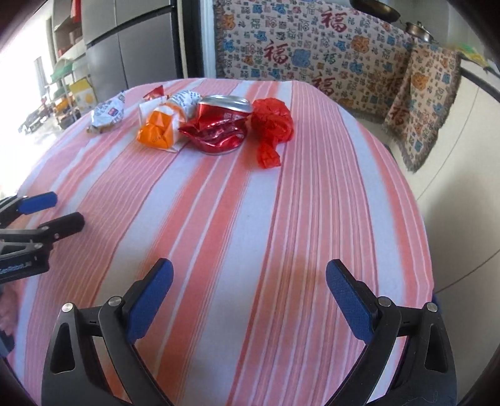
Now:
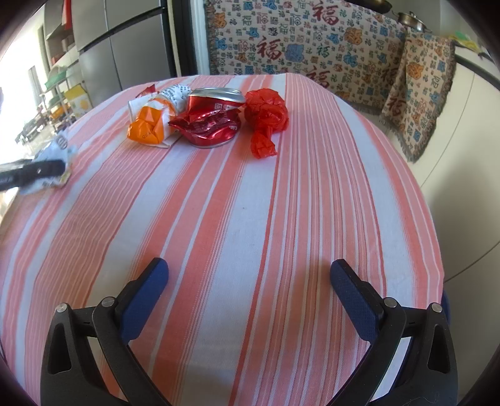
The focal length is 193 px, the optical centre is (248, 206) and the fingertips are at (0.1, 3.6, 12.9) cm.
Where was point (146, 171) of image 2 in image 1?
[154, 174]
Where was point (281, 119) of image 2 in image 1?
[286, 131]
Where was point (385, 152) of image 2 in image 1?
[383, 165]
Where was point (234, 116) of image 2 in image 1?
[241, 124]
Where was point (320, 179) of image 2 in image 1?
[321, 190]
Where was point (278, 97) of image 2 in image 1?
[285, 108]
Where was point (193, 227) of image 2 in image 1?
[201, 232]
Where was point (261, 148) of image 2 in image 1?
[266, 159]
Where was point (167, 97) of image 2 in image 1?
[178, 103]
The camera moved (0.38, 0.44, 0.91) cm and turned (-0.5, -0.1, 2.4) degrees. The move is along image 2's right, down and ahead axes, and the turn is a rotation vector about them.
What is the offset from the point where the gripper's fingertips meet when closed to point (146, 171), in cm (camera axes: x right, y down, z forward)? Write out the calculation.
Same point in image 1: (154, 174)
Lens distortion: too large to triangulate
Depth by eye ≈ 15.9 cm
Right of the camera ≈ -9.6 cm
Down from the camera ≈ -3.2 cm
From the fingertips = (right, down, depth) − fingertips = (-9.6, -3.2, 15.9) − (0.1, 3.6, 12.9) = (-9.7, -6.8, 3.0) cm
If I closed now, would that point be between the fingertips? no
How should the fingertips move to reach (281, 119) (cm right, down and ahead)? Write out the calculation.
Same point in image 1: (286, 131)
Lens distortion: small
Without the rotation = (286, 131) rotated by (0.5, 0.1, -2.4) degrees = (283, 127)
Shift in y = 127 − 119 = 8 px, too small to triangulate
Depth by eye ≈ 16.8 cm
Right of the camera ≈ 3.1 cm
Down from the camera ≈ -8.2 cm
From the fingertips = (right, down, depth) − fingertips = (3.1, -8.2, 16.8) − (0.1, 3.6, 12.9) = (3.0, -11.8, 3.9) cm
If I closed now, would that point be between the fingertips? no
